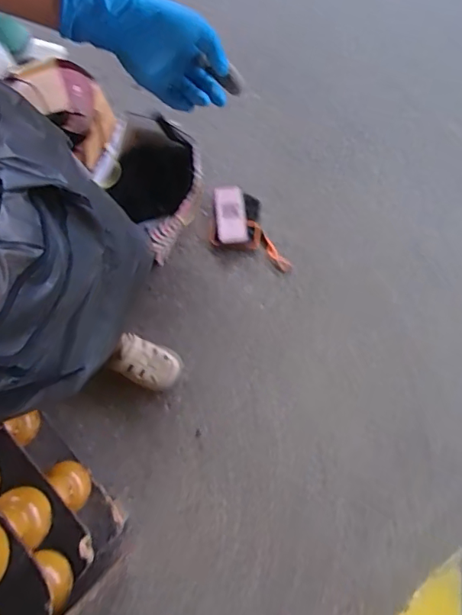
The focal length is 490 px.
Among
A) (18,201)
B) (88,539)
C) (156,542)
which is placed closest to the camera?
(18,201)

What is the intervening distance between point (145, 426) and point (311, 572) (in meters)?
0.519

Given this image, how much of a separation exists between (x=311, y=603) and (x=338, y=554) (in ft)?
0.405

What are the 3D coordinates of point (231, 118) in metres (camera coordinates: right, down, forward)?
(0.001, -0.576, 1.434)

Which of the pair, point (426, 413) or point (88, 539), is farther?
point (426, 413)

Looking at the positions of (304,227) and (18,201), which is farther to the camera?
(304,227)

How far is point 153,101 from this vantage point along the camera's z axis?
4.834 feet

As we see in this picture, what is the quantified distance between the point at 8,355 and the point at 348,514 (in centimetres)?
107.8

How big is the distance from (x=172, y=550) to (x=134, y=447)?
9.71 inches

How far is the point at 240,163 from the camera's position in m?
1.395

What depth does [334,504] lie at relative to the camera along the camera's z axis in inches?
50.26

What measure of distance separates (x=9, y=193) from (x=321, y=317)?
1028mm

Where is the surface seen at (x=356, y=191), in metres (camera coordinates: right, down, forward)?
(0.365, -0.341, 1.393)

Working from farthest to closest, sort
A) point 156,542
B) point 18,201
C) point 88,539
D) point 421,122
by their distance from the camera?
point 421,122 → point 156,542 → point 88,539 → point 18,201

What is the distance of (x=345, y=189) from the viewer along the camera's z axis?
1.396 metres

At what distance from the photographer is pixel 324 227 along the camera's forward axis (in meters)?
1.359

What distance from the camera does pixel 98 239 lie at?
537 millimetres

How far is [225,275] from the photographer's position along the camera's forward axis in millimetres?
1341

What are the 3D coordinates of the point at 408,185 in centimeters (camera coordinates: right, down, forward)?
(52.4, -36.0, 140.4)

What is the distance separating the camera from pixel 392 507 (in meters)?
1.298

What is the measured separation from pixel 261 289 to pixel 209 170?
0.373 m

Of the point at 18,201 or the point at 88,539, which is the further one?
the point at 88,539

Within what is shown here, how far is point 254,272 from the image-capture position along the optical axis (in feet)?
4.390
